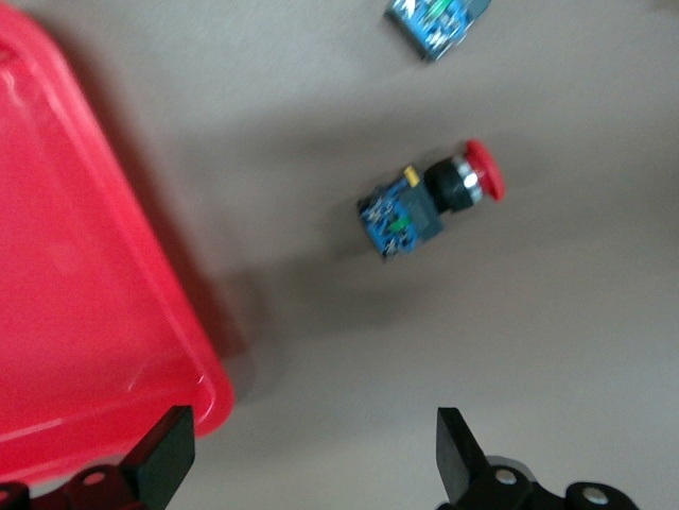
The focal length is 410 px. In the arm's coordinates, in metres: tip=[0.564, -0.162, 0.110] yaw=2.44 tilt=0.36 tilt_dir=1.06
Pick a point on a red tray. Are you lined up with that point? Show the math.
Red tray: pixel (107, 347)
Going straight down, the gripper lands at: (313, 278)
Offset right in the picture ≈ -0.143 m
Offset up in the picture ≈ -0.042 m
Picture right, in the arm's axes = (cos(yaw), sin(yaw)) = (cos(2.44), sin(2.44)) = (-0.764, 0.645)
Picture up, in the arm's axes = (-sin(yaw), cos(yaw)) = (-0.645, -0.764)
Move = offset right × picture right + offset up × picture up = -0.143 × (-0.764, 0.645) + (-0.042) × (-0.645, -0.764) = (0.136, -0.060) m
Target = tip + move = (0.564, -0.162) + (0.136, -0.060) = (0.700, -0.222) m
Distance to move = √(0.136² + (-0.060)²) = 0.149 m
Lined up (within 0.02 m)? 0.149 ≥ 0.02, so no
